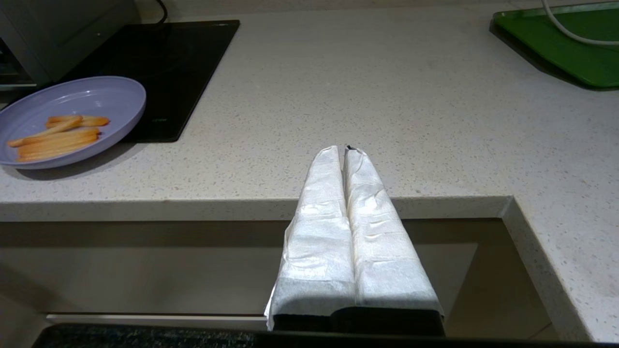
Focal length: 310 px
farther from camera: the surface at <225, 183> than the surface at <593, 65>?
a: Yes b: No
b: No

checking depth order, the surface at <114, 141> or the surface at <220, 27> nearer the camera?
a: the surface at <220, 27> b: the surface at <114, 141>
b: the surface at <114, 141>

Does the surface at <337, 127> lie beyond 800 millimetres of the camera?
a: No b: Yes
a: No

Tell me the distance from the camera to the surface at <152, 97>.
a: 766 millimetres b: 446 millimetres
b: 446 millimetres

